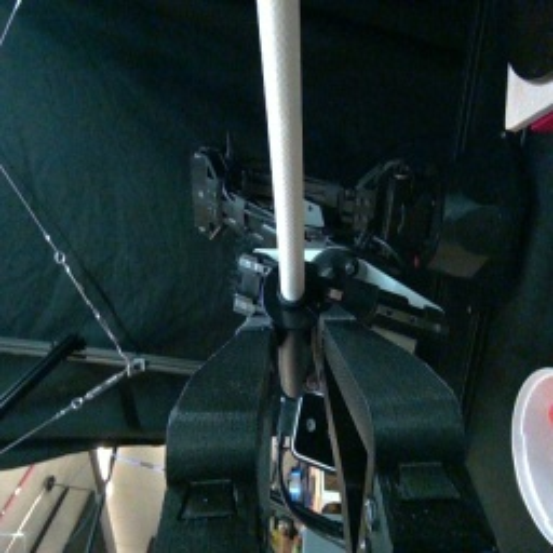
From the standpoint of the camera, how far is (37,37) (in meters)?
0.557

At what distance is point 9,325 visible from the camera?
2.068 feet

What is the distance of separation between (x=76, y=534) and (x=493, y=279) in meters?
3.112

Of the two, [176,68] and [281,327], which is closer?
[281,327]

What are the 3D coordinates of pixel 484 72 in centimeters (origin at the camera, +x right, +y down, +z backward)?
(30.1, -22.1, -48.8)

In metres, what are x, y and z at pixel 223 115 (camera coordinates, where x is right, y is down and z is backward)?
(-0.094, -0.207, -0.587)

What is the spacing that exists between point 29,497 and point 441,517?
10.827 ft

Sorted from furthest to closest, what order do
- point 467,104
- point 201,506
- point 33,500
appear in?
point 33,500 > point 467,104 > point 201,506

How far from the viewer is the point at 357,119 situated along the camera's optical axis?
0.583m

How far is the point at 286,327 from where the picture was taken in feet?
0.385

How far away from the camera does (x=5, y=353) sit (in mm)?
631

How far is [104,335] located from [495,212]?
2.138 feet

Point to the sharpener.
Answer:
[277, 130]

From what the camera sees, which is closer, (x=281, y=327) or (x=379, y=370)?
(x=379, y=370)

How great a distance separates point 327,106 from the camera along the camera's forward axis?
0.580m

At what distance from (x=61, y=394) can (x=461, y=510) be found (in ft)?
2.509

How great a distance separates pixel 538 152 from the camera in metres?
0.376

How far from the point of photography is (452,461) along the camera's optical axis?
71mm
